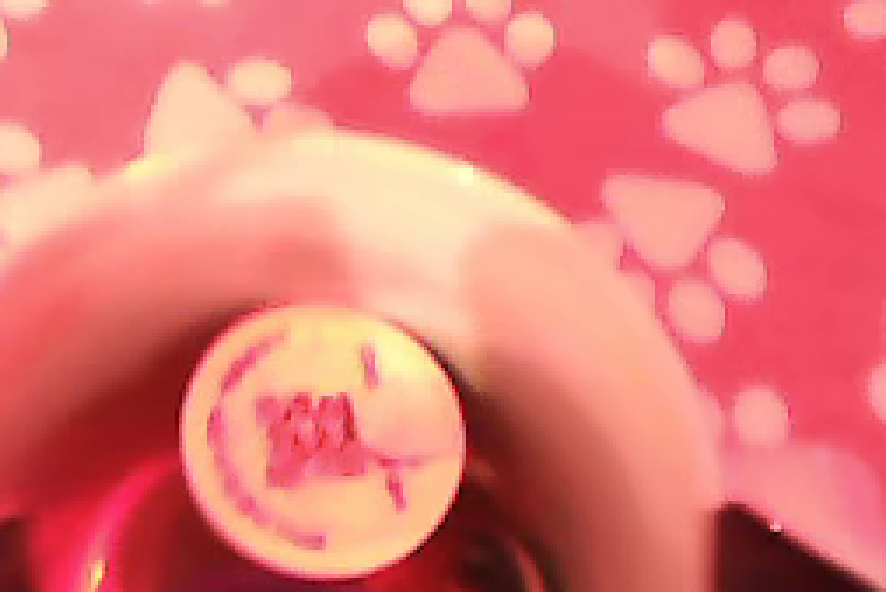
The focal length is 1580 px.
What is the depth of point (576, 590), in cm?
19.0
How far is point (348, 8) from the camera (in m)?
0.281
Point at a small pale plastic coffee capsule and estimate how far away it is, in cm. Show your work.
Position in the image: (327, 443)
Endpoints: (180, 443), (464, 443)
Span in the image = 464 − 180 = 284 px
True span ≈ 3.4 cm
Depth = focal length × true span ÷ span in the image = 1580 × 3.4 ÷ 284 = 18.9 cm
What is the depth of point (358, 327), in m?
0.197
